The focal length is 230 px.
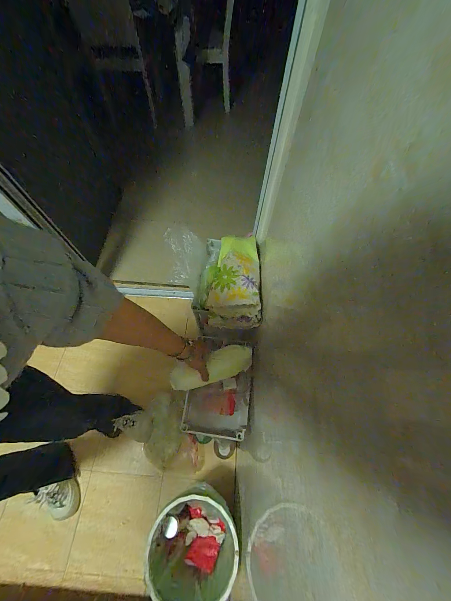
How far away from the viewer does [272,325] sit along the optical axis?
79.9 centimetres

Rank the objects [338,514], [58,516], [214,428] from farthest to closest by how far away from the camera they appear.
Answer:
[58,516] > [338,514] > [214,428]

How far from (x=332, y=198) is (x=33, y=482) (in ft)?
4.497

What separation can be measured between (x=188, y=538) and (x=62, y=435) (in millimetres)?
586

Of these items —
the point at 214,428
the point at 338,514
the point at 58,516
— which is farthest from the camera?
the point at 58,516

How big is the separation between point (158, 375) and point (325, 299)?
774mm

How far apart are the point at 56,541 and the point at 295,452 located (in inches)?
37.67

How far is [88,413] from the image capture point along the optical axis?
93.4cm

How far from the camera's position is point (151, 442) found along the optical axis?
0.936 meters

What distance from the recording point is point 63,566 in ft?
2.743

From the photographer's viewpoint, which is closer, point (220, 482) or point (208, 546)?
point (208, 546)

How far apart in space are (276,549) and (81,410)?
2.829ft

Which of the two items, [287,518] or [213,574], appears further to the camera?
[287,518]

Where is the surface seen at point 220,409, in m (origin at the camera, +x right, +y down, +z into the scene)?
(-0.015, 0.322, 0.674)

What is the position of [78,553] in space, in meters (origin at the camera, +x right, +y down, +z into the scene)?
(-0.546, 0.940, 0.846)

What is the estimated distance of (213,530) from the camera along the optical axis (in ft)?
2.639

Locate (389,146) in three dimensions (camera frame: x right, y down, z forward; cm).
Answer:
(32.9, -30.9, 45.7)

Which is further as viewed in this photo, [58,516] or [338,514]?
[58,516]

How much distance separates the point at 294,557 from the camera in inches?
28.48

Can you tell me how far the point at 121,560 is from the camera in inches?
32.83

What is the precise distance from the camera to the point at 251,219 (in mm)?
681

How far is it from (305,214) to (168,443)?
99.7cm

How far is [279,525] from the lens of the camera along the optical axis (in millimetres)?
802
